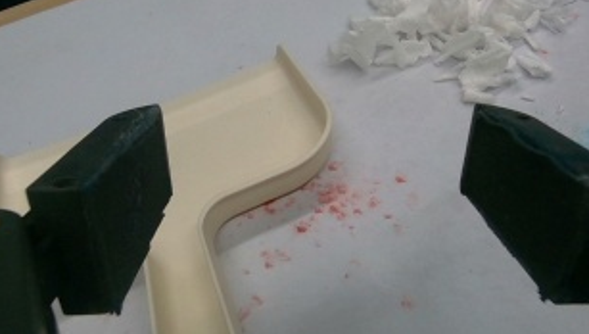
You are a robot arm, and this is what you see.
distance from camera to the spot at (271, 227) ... 18.5 cm
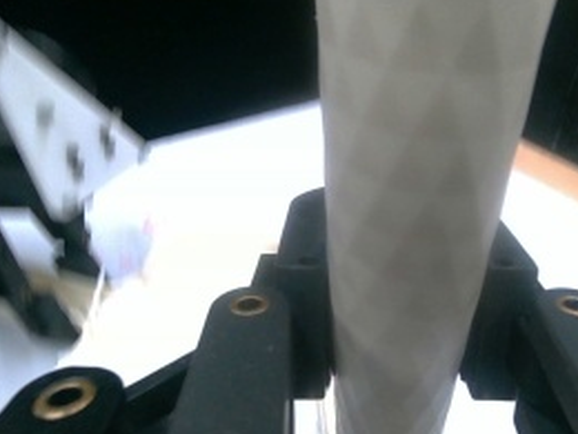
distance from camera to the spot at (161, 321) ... 29.6 cm
